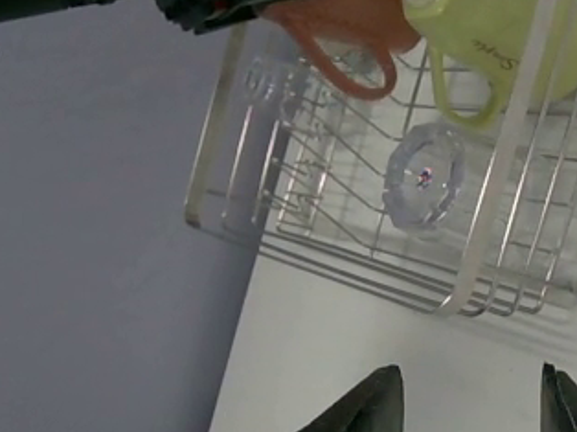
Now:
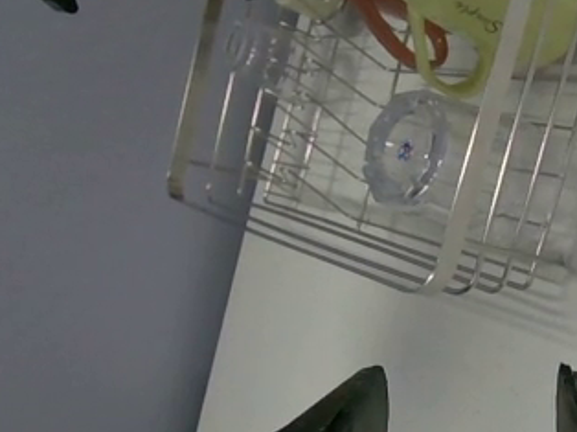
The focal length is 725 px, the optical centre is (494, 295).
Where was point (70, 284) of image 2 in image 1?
[86, 307]
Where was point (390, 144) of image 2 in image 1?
[409, 172]
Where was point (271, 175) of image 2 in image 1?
[285, 203]
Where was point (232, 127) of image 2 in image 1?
[248, 158]
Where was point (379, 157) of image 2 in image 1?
[398, 185]
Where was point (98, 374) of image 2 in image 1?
[108, 397]
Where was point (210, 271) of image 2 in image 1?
[221, 297]
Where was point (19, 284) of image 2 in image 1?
[36, 306]
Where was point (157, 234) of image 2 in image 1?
[171, 260]
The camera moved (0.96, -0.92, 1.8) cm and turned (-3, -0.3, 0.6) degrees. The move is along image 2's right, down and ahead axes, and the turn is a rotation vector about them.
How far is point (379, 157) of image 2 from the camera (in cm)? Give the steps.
In image 1: (398, 185)
Lens distortion: small
With the camera's turn undone = (398, 185) rotated by (3, 0.3, -0.6) degrees = (400, 147)
Shift in x = 400 - 379 = 21 px
Pixels from centre = 400 - 494 = -94 px
Depth = (focal length × move right - pixels from centre × move ahead) / shift = (725 × 0.96 - (-94) × 1.8) / 21 = (696 - (-169.2)) / 21 = 865.2 / 21 = 41.2 cm
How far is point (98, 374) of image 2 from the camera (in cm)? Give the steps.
In image 1: (108, 397)
Lens distortion: small
With the camera's turn undone = (108, 397) rotated by (3, 0.3, -0.6) degrees = (116, 362)
Shift in x = 116 - 98 = 18 px
Pixels from centre = 116 - 494 = -378 px
Depth = (focal length × move right - pixels from centre × move ahead) / shift = (725 × 0.96 - (-378) × 1.8) / 18 = (696 - (-680.4)) / 18 = 1376.4 / 18 = 76.5 cm
